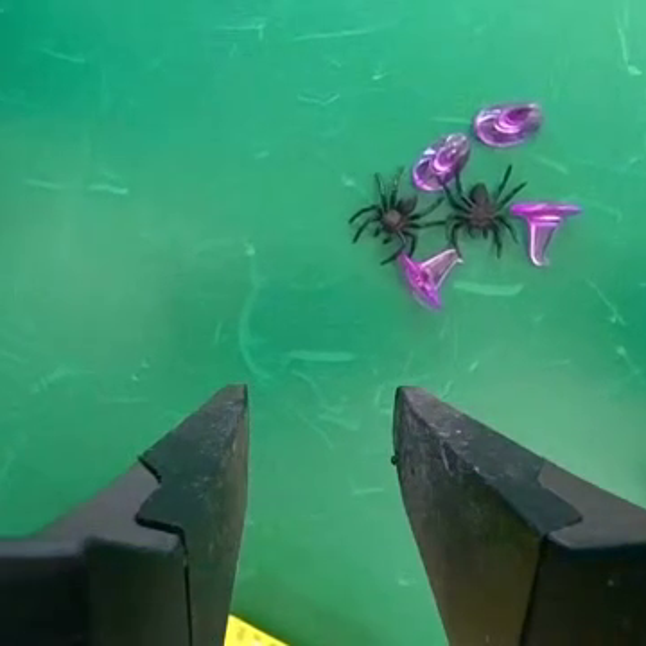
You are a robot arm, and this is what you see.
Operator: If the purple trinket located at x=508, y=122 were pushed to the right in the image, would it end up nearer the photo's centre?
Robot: no
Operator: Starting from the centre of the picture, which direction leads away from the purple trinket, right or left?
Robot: left
